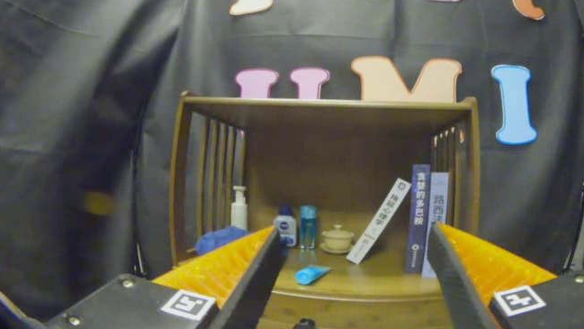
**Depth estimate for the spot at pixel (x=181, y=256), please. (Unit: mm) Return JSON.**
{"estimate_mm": 545}

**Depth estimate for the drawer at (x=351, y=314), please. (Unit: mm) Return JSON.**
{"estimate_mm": 440}

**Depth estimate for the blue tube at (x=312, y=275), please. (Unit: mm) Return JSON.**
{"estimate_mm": 525}

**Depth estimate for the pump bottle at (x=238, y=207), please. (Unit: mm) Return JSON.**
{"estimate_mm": 760}

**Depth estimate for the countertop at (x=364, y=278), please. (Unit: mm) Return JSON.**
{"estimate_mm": 539}

